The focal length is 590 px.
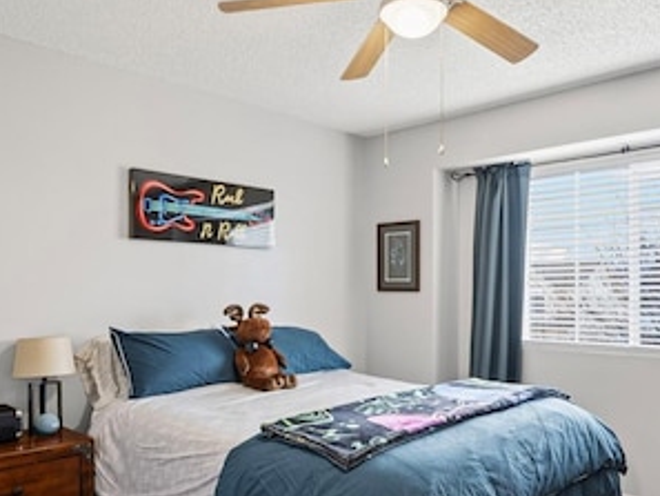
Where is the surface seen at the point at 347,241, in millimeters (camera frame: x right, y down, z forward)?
(167, -39, 4731)

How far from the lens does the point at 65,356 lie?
9.64 ft

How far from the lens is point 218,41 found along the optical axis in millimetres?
3130

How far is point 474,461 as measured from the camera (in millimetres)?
1939

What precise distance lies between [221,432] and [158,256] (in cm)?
160

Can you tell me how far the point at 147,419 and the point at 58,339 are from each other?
2.04 feet

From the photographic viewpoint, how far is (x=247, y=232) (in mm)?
4086

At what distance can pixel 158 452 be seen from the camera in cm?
256

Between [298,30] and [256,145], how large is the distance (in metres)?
1.34

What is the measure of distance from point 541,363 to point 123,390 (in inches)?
103

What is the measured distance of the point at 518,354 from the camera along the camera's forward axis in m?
3.91

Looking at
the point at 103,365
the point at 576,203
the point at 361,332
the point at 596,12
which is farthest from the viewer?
the point at 361,332

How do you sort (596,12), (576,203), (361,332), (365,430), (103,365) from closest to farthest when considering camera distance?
(365,430)
(596,12)
(103,365)
(576,203)
(361,332)

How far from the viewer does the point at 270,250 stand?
13.8 feet

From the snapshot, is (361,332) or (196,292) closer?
(196,292)

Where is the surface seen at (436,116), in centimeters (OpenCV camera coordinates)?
(79, -93, 424)

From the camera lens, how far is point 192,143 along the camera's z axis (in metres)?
3.87

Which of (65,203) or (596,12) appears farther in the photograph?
(65,203)

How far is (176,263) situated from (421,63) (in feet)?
6.18

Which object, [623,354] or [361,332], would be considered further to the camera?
[361,332]

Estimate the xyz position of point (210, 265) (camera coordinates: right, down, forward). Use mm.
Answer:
(-749, 130, 3918)

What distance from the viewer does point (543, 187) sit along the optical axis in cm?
398

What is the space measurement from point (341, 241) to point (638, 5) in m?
2.71
